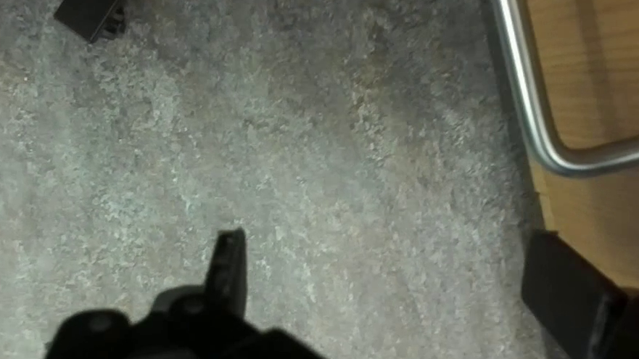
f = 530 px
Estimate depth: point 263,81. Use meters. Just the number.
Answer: 0.885
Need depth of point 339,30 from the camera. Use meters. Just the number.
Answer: 0.881
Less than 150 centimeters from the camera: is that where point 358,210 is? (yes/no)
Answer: yes
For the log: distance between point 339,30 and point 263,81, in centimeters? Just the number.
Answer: 15.0
